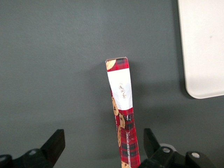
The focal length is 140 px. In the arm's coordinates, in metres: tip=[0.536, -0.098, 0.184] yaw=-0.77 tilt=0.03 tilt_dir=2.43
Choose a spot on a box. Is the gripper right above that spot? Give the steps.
Box: at (121, 105)
Spot straight below the gripper: (109, 95)
Offset right in the picture ~ 0.025 m
Offset up in the picture ~ 0.002 m
Picture right, in the arm's axes = (cos(yaw), sin(yaw)) = (cos(-0.77), sin(-0.77)) = (0.718, -0.696)
Picture up, in the arm's axes = (-sin(yaw), cos(yaw)) = (0.696, 0.718)
Move = offset right * picture right + offset up * picture up = 0.025 * (0.718, -0.696) + 0.002 * (0.696, 0.718) = (0.019, -0.016) m
New position = tip + move = (0.536, -0.098) + (0.019, -0.016) = (0.555, -0.114) m
Distance to move = sqrt(0.019**2 + (-0.016)**2) = 0.025 m
Lined up (within 0.02 m)? 0.025 >= 0.02, so no
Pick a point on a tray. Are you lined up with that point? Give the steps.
Tray: at (206, 46)
Spot straight below the gripper: (109, 95)
Offset right in the picture ~ 0.221 m
Offset up in the picture ~ 0.114 m
Picture right, in the arm's axes = (cos(yaw), sin(yaw)) = (cos(-0.77), sin(-0.77)) = (0.718, -0.696)
Picture up, in the arm's axes = (-sin(yaw), cos(yaw)) = (0.696, 0.718)
Move = offset right * picture right + offset up * picture up = 0.221 * (0.718, -0.696) + 0.114 * (0.696, 0.718) = (0.238, -0.072) m
New position = tip + move = (0.536, -0.098) + (0.238, -0.072) = (0.774, -0.170) m
Distance to move = sqrt(0.238**2 + (-0.072)**2) = 0.249 m
Lined up (within 0.02 m)? 0.249 >= 0.02, so no
